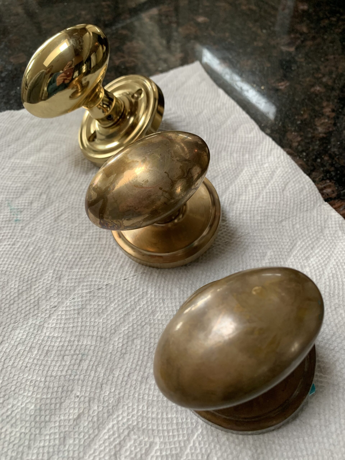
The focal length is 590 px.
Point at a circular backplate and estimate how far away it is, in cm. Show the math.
Pixel: (267, 403)
Endpoints: (221, 429), (314, 372)
Apparent size = sqrt((314 - 221)^2 + (429 - 372)^2) = 109 px
True size: about 4.3 cm
Distance = focal length * true size / apparent size = 590 * 4.3 / 109 = 23.3 cm
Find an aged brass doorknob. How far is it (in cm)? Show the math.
Pixel: (243, 348)
Endpoints: (181, 405), (312, 282)
Apparent size = sqrt((312 - 181)^2 + (405 - 282)^2) = 180 px
True size: about 6.3 cm
Distance = focal length * true size / apparent size = 590 * 6.3 / 180 = 20.6 cm
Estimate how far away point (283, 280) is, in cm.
21.0
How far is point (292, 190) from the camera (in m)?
0.30
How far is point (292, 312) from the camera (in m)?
0.20
